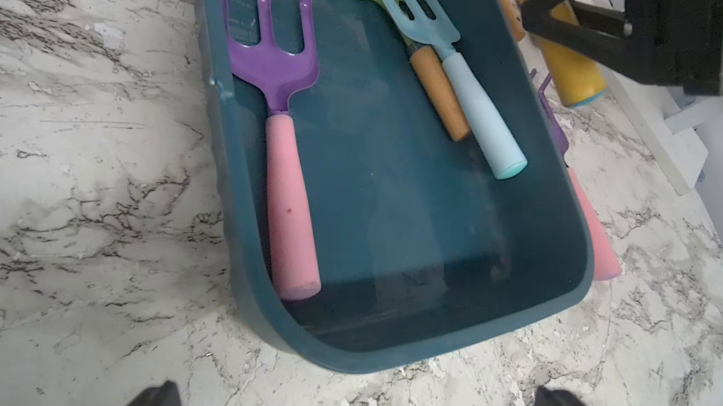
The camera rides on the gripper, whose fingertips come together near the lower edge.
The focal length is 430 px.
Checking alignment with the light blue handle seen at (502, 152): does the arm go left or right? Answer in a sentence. The lateral correction needed for the light blue handle seen at (502, 152) is to the right.
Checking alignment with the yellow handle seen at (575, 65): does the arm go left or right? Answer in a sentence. The lateral correction needed for the yellow handle seen at (575, 65) is to the right.
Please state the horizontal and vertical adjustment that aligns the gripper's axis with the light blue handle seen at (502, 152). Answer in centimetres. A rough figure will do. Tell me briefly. Go 11 centimetres right and 5 centimetres down.
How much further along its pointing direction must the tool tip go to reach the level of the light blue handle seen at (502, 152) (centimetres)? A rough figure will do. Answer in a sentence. The forward distance from the fingertips along the gripper's pointing direction to the light blue handle seen at (502, 152) is 23 centimetres.
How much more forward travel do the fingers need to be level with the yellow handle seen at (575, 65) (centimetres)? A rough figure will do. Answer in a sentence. The axial distance from the jaws to the yellow handle seen at (575, 65) is 16 centimetres.
